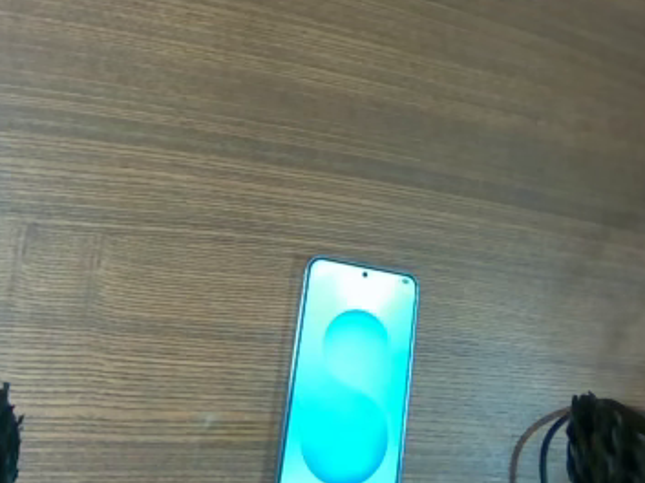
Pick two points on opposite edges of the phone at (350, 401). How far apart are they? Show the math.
Real span ≈ 7.0 cm
Endpoints: (289, 393), (407, 409)
Span in the image = √((407 - 289)² + (409 - 393)²) = 119 px
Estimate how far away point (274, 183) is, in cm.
34.8
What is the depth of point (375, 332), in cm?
33.9
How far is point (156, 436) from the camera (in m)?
0.300
